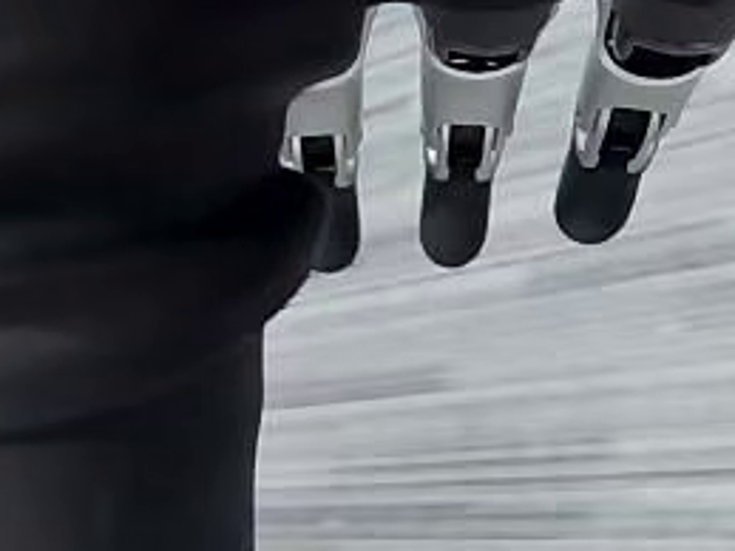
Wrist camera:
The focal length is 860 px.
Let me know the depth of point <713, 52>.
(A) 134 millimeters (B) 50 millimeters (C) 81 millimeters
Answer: (A) 134 millimeters
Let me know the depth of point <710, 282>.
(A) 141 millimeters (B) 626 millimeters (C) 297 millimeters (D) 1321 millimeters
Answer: (B) 626 millimeters
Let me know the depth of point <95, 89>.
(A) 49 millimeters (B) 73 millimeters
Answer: (A) 49 millimeters
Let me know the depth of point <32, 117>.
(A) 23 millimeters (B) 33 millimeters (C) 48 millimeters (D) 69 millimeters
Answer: (C) 48 millimeters
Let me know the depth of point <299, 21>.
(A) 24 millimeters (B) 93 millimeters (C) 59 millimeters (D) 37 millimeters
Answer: (C) 59 millimeters
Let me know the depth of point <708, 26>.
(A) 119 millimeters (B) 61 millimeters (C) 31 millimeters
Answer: (A) 119 millimeters
